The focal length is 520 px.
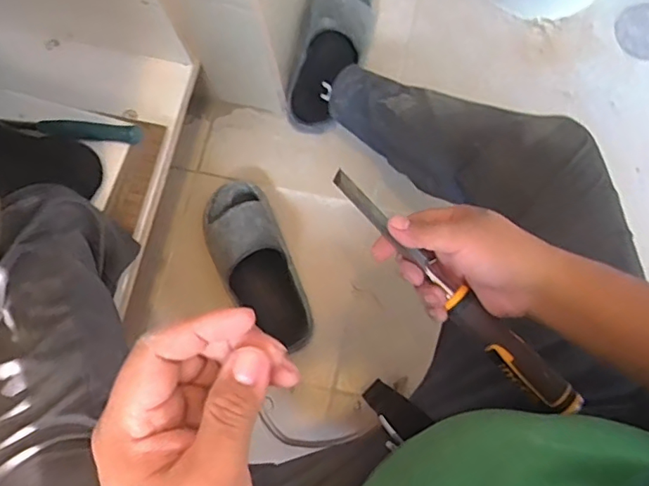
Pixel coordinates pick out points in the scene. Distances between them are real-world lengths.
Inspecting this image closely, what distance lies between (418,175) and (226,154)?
1.198 feet

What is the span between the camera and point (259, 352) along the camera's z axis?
24.6 cm

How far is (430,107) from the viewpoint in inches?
26.63

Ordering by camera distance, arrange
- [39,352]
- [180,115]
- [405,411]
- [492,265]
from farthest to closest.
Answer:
[180,115], [39,352], [405,411], [492,265]

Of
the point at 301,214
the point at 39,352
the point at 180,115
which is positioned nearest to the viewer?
the point at 39,352

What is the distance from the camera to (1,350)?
1.791ft

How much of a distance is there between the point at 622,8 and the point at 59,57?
3.088ft

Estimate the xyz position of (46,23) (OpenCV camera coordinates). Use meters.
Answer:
(-0.396, -0.314, 0.771)

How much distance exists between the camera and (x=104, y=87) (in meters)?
0.835

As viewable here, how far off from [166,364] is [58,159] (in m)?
0.535

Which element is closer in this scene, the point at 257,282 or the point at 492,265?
the point at 492,265

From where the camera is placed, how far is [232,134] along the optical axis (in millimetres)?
918

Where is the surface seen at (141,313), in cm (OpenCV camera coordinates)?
(-28.7, 11.1, 84.1)

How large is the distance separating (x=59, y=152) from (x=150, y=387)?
540 mm

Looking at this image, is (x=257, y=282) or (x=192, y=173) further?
(x=192, y=173)

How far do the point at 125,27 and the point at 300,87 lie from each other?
0.262 meters

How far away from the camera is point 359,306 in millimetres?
832

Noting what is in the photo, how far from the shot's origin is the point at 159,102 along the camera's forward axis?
76.0 centimetres

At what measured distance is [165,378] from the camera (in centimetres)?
23.4

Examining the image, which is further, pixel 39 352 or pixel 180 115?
pixel 180 115

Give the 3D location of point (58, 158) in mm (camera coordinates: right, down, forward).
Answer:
(-331, -106, 674)

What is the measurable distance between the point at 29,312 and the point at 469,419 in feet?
1.473

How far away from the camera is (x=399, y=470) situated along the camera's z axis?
1.260 feet
